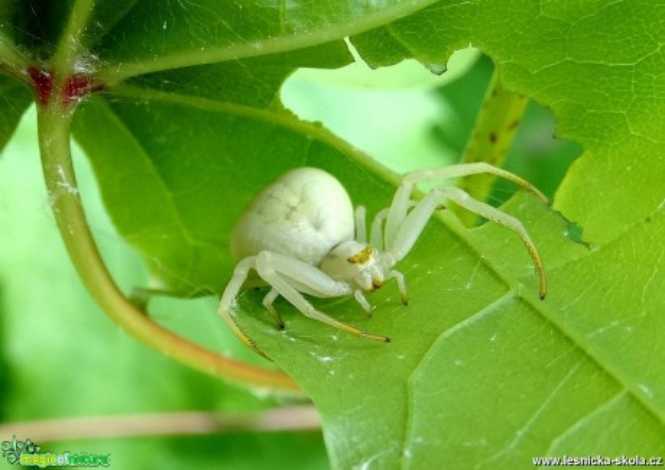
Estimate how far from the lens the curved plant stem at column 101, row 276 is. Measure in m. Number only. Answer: 0.076
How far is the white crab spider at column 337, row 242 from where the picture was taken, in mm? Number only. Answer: 83
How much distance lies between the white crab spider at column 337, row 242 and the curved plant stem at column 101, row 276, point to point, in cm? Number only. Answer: 1.4
